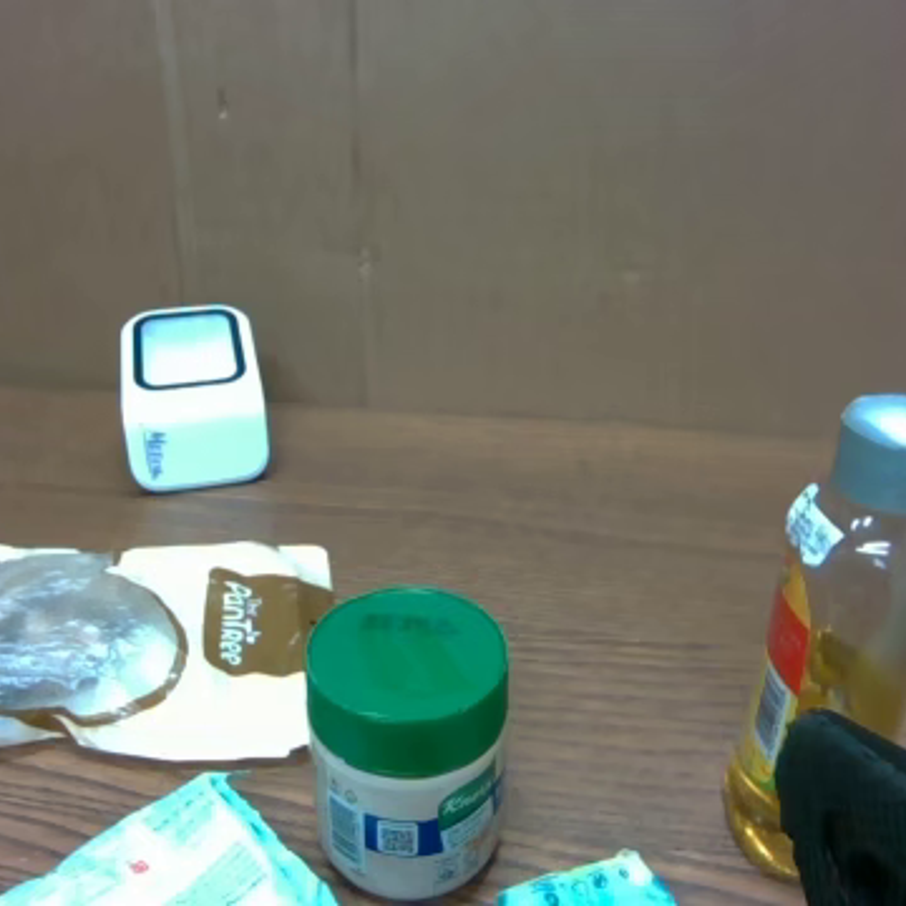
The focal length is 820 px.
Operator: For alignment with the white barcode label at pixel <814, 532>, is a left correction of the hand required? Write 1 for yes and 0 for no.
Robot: 0
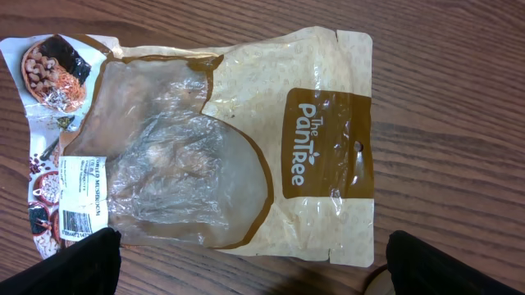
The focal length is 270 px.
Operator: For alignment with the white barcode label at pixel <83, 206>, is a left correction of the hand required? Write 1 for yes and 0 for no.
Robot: 1
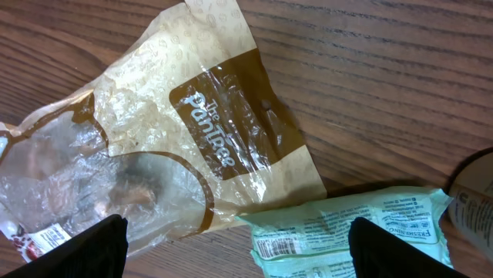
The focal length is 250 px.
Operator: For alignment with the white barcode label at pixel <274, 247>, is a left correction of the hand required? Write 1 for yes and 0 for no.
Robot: 0
